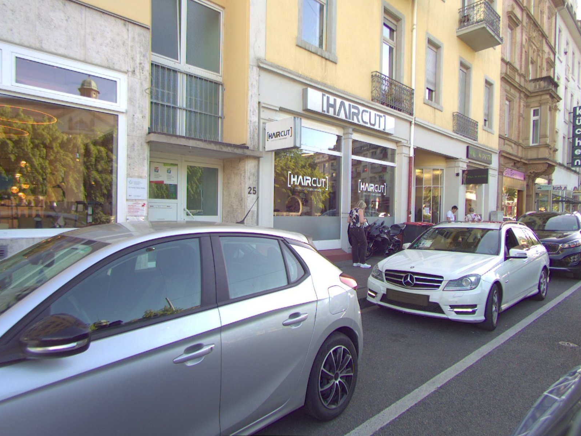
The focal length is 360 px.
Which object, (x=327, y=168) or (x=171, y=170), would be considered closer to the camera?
(x=171, y=170)

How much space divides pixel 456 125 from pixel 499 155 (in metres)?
5.20

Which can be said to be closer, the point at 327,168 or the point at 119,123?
the point at 119,123

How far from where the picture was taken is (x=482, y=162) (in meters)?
17.9

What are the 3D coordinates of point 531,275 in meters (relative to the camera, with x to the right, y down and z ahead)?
(3.87, 0.89, 6.13)

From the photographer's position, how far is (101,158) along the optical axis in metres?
7.03

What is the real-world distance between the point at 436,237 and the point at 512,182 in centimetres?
1588

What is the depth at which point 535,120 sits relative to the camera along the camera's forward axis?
22.2m

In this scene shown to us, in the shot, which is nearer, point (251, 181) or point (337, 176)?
point (251, 181)

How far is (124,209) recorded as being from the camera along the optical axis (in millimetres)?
5859

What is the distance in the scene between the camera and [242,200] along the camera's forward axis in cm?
773

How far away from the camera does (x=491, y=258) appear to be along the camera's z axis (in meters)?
5.40

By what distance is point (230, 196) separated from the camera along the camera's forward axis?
8.06 m

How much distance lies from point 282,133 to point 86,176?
448cm

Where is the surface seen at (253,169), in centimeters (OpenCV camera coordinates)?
(-81, -100, 774)

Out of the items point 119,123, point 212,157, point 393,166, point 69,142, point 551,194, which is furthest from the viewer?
point 551,194

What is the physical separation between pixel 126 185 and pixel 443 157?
1367 centimetres

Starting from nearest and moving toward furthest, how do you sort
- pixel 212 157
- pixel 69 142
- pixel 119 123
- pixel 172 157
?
1. pixel 119 123
2. pixel 172 157
3. pixel 212 157
4. pixel 69 142

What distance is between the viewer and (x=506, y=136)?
1944cm

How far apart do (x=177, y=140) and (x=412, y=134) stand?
29.0 ft

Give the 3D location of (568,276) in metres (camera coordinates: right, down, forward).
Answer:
(6.95, 1.40, 9.58)

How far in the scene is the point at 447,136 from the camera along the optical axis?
14540 mm

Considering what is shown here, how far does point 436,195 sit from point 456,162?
2.13 meters
